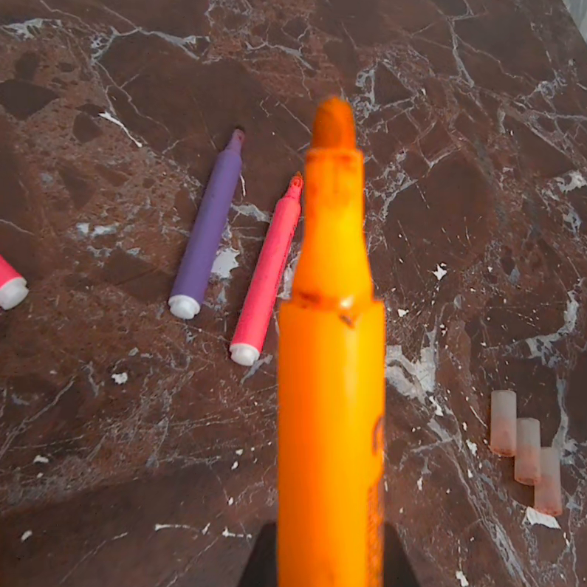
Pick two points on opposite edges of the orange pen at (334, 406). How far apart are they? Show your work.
Real size ≈ 1.4 cm
Edge pixels: (278, 406), (383, 406)
Size in pixels = 383 - 278 = 105 px
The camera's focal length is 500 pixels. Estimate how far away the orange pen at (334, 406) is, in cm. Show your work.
Distance from the camera = focal length × real size / size in pixels = 500 × 1.4 / 105 = 6.7 cm
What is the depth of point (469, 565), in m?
0.273
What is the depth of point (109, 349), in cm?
23.0
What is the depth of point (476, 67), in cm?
48.9
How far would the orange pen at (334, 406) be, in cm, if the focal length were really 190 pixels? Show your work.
Distance from the camera = focal length × real size / size in pixels = 190 × 1.4 / 105 = 2.5 cm
